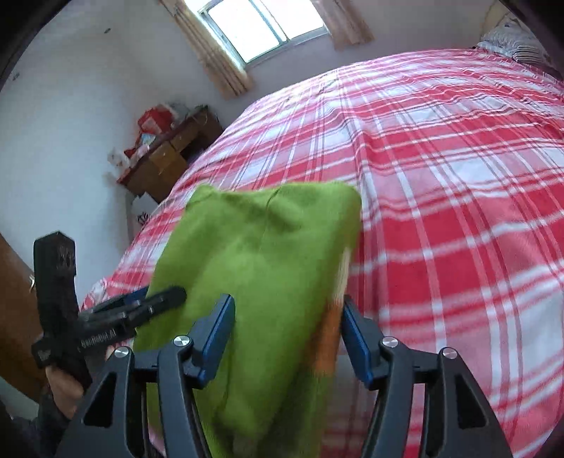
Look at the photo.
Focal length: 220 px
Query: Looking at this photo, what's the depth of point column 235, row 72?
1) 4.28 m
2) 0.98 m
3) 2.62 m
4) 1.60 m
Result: 4) 1.60 m
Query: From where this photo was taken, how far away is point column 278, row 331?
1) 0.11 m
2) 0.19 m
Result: 1) 0.11 m
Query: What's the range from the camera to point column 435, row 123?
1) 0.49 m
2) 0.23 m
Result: 2) 0.23 m
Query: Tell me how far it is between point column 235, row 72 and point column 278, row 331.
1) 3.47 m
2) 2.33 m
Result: 2) 2.33 m
